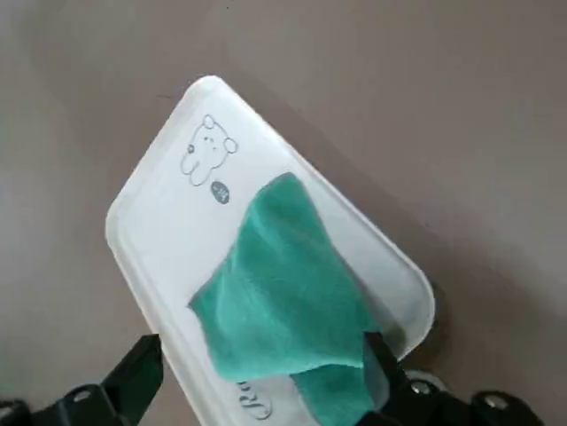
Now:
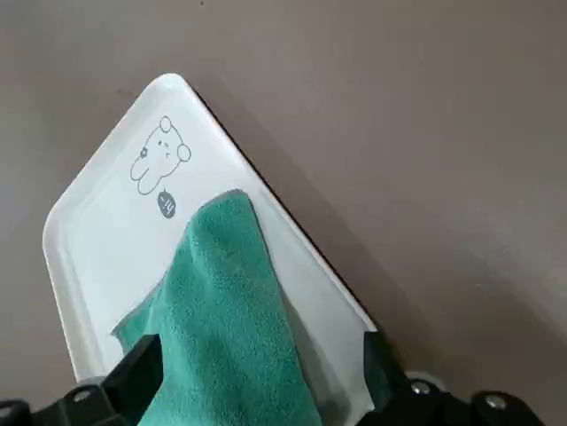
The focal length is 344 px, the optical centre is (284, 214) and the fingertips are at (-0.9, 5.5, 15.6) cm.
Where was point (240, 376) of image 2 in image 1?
[318, 318]
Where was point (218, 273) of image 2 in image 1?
[287, 242]
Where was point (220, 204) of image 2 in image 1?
[277, 186]
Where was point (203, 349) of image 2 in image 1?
[284, 302]
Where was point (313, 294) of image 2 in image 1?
[361, 249]
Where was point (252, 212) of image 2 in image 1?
[304, 190]
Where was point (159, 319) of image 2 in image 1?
[235, 287]
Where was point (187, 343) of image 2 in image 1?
[269, 300]
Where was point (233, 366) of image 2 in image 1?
[311, 311]
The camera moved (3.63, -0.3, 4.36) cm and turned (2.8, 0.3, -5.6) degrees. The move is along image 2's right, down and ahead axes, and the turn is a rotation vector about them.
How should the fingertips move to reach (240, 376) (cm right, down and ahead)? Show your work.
Same point in image 1: (318, 318)
Lens distortion: small
Corrected for the turn = (318, 318) rotated by (-2.8, -0.3, 5.6) degrees = (305, 339)
Disparity in x = 305 - 240 = 65 px
Pixels from centre = 305 - 284 = 21 px
Depth = (focal length × move right - pixels from centre × move ahead) / disparity = (344 × 3.63 - 21 × 4.36) / 65 = (1248.72 - 91.56) / 65 = 1157.16 / 65 = 17.8 cm
Right of the camera = (x - centre x) × depth / focal length = (240 - 284) × 17.8 / 344 = -2.3 cm
Down from the camera = (y - centre y) × depth / focal length = (376 - 214) × 17.8 / 344 = 8.4 cm
From the fingertips = (right, down, depth) - fingertips = (-2.3, 8.4, 17.8) - (-0.9, 5.5, 15.6) = (-1.4, 2.9, 2.2) cm
Between the fingers? no
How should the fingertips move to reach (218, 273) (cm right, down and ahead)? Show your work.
Same point in image 1: (287, 242)
Lens distortion: small
Corrected for the turn = (287, 242) rotated by (-2.8, -0.3, 5.6) degrees = (282, 259)
Disparity in x = 282 - 218 = 64 px
Pixels from centre = 282 - 284 = -2 px
Depth = (focal length × move right - pixels from centre × move ahead) / disparity = (344 × 3.63 - (-2) × 4.36) / 64 = (1248.72 - (-8.72)) / 64 = 1257.44 / 64 = 19.6 cm
Right of the camera = (x - centre x) × depth / focal length = (218 - 284) × 19.6 / 344 = -3.8 cm
Down from the camera = (y - centre y) × depth / focal length = (273 - 214) × 19.6 / 344 = 3.4 cm
From the fingertips = (right, down, depth) - fingertips = (-3.8, 3.4, 19.6) - (-0.9, 5.5, 15.6) = (-2.9, -2.1, 4.0) cm
Between the fingers? no
